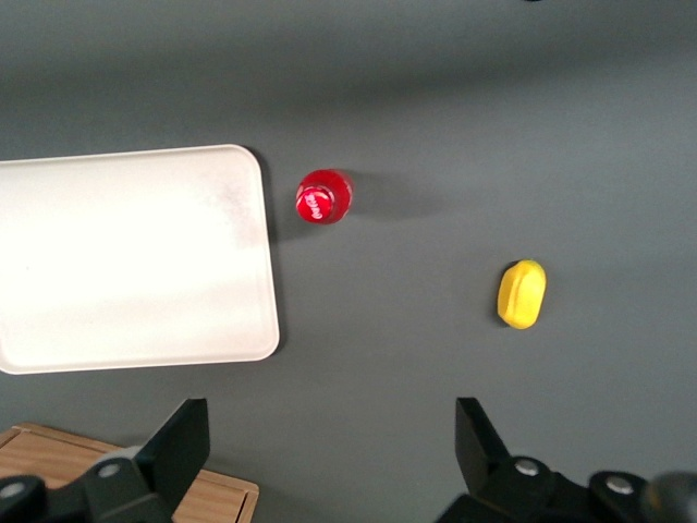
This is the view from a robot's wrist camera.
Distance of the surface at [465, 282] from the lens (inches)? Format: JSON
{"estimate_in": 20}
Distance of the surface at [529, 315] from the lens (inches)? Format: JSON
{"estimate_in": 19}
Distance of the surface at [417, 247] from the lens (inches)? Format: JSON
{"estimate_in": 20}
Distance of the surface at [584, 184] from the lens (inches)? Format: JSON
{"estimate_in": 19}
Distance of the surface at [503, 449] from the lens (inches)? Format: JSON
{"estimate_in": 4}
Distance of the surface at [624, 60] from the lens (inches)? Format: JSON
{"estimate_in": 18}
